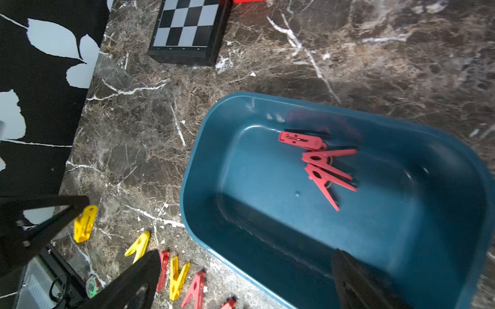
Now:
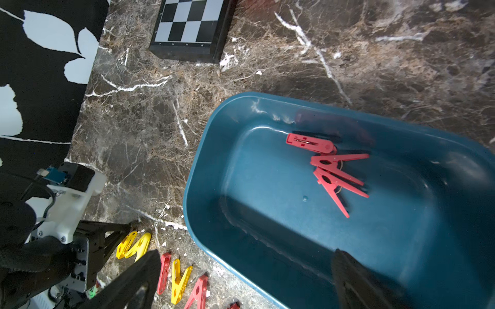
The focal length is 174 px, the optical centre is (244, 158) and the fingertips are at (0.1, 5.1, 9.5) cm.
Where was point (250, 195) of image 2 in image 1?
[246, 192]
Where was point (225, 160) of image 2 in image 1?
[220, 159]
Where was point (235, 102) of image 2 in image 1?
[229, 102]
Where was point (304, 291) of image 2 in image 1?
[296, 282]
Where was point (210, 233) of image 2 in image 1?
[207, 230]
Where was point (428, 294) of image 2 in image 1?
[413, 282]
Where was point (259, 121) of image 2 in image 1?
[253, 121]
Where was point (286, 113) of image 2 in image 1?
[278, 112]
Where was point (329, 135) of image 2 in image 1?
[319, 132]
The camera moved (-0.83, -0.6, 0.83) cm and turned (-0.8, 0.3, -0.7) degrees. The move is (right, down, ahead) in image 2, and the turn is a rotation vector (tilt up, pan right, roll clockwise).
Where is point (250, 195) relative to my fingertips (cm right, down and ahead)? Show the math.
In image 1: (246, 192)
Lens distortion: small
With the camera's turn undone = (246, 192) rotated by (0.8, -0.3, 0.7) degrees = (245, 189)
Disparity in y = 189 − 195 = -6 px, too small to triangulate
Depth by eye ≈ 23.5 cm
Right of the camera ≈ 0.8 cm
Down from the camera ≈ 4.7 cm
From the fingertips = (right, down, depth) − fingertips = (0.8, 4.7, 23.5) − (0.1, 5.1, 9.5) = (0.7, -0.4, 14.0) cm
Would closing now pinch that exact spot? no
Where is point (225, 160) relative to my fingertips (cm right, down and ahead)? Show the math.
In image 1: (220, 159)
Lens distortion: small
With the camera's turn undone = (220, 159) rotated by (0.8, -0.3, 0.7) degrees = (219, 156)
Disparity in x = 219 − 225 = -6 px, too small to triangulate
Depth by eye ≈ 23.8 cm
Right of the camera = (x − centre x) × depth ÷ focal length = (225 − 244) × 23.8 ÷ 174 = -2.6 cm
Down from the camera = (y − centre y) × depth ÷ focal length = (160 − 158) × 23.8 ÷ 174 = 0.3 cm
From the fingertips = (right, down, depth) − fingertips = (-2.6, 0.3, 23.8) − (0.1, 5.1, 9.5) = (-2.7, -4.8, 14.3) cm
Would closing now pinch that exact spot? no
